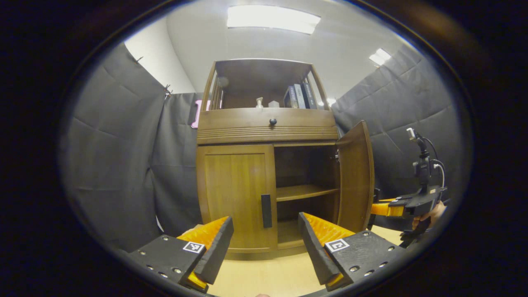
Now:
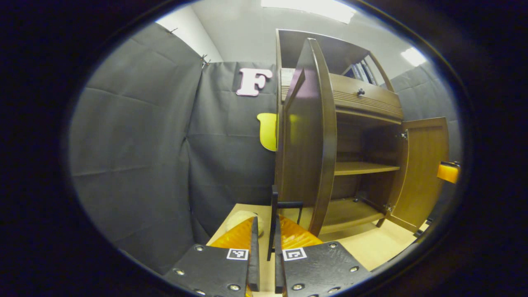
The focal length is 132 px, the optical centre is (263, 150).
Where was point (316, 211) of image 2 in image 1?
on the gripper
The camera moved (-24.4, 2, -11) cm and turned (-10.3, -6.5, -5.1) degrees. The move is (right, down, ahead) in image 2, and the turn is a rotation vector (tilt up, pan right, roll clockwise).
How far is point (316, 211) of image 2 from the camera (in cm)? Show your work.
Match in image 1: it moves with the camera, so can't triangulate
Estimated depth: about 10.6 cm
